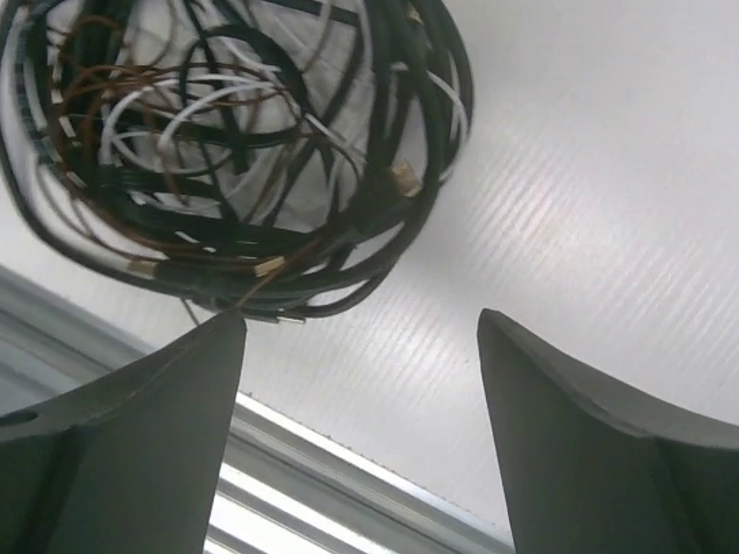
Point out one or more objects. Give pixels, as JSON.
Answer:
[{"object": "cables", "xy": [219, 125]}]

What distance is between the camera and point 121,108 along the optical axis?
8.65 inches

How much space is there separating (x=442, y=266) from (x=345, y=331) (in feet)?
0.185

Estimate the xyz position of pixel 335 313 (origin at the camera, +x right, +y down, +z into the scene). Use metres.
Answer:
(-0.015, 0.016, 0.245)

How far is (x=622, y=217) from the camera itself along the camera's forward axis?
24.0 cm

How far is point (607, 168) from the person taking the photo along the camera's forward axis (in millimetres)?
235

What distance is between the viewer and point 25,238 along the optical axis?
25.6cm

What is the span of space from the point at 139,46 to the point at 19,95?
0.053 meters

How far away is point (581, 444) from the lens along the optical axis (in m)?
0.084

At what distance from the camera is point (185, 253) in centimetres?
21.6

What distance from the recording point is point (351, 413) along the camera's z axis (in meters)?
0.272

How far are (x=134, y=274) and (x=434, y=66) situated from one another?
16.4cm

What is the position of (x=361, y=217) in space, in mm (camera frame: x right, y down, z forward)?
(-2, -23, 200)

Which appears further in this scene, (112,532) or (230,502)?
(230,502)

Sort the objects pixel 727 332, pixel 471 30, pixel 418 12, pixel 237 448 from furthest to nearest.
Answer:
1. pixel 237 448
2. pixel 727 332
3. pixel 471 30
4. pixel 418 12

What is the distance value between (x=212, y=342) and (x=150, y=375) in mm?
24

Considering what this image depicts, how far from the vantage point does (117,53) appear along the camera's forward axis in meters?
0.224

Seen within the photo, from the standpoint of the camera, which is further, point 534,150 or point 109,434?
point 534,150
